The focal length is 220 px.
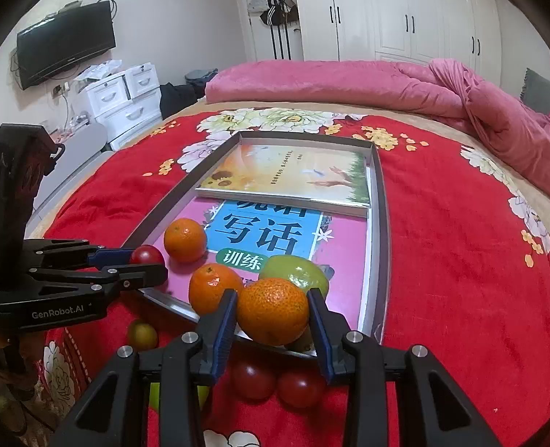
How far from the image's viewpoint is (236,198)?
0.837 feet

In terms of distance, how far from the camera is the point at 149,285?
141mm

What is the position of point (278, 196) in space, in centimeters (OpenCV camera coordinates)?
(0.3, -2.9, 23.5)

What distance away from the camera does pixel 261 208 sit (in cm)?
24.1

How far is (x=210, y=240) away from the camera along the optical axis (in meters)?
0.215

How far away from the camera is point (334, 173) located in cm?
27.3

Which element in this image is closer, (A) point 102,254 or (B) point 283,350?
(B) point 283,350

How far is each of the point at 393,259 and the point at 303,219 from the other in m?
0.097

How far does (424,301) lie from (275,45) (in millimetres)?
3508

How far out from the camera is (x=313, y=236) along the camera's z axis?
0.207m

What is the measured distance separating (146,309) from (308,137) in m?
0.318

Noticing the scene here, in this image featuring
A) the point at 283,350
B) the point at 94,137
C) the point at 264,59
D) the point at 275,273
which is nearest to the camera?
the point at 283,350

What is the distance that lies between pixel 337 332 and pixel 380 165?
0.739 ft

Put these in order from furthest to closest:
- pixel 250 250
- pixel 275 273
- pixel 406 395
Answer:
1. pixel 250 250
2. pixel 275 273
3. pixel 406 395

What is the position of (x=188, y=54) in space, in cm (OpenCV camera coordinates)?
(-90.4, -182.1, 173.6)

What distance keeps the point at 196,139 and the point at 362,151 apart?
1.029 ft

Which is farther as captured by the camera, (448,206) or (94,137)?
(94,137)

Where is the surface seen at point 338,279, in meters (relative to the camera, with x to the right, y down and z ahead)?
(0.052, 0.045, 0.171)

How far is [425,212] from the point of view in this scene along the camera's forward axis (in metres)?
0.212

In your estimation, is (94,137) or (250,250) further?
(94,137)

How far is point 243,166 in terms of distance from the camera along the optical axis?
0.304 m

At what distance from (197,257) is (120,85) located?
1491 millimetres

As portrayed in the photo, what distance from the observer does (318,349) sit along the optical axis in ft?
0.258
